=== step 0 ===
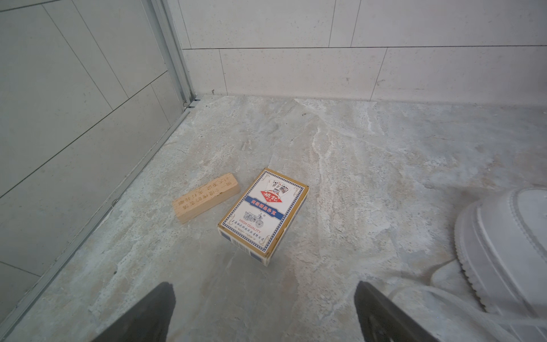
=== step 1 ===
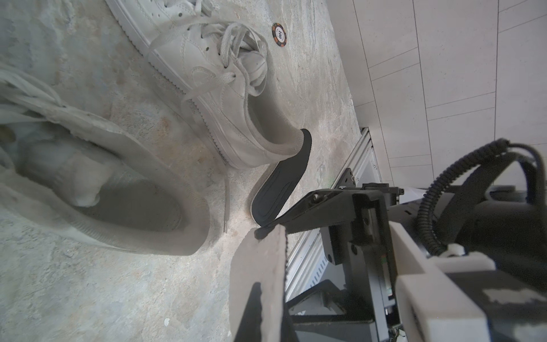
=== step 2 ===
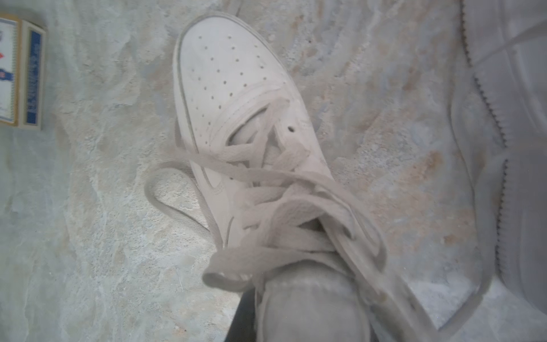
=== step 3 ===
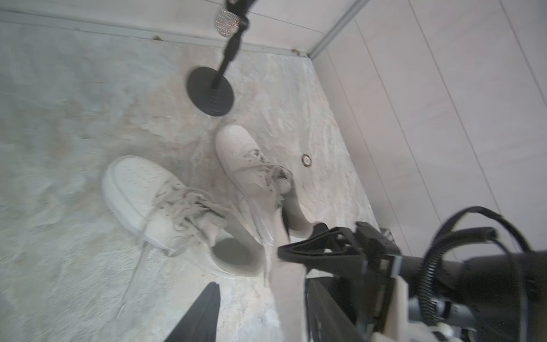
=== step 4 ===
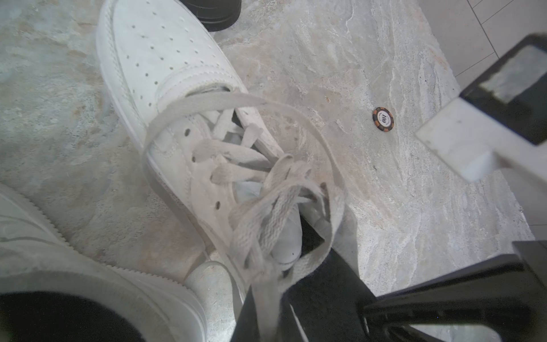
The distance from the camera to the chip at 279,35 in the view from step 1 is 384 millimetres.
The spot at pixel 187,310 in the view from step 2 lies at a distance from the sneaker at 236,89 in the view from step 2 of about 198 millimetres.
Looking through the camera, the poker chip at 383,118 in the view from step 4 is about 306 millimetres away.
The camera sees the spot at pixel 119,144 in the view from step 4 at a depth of 188 millimetres.
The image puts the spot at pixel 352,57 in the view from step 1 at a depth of 594 millimetres.
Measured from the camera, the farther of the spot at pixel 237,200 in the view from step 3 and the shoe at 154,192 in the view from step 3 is the spot at pixel 237,200 in the view from step 3.
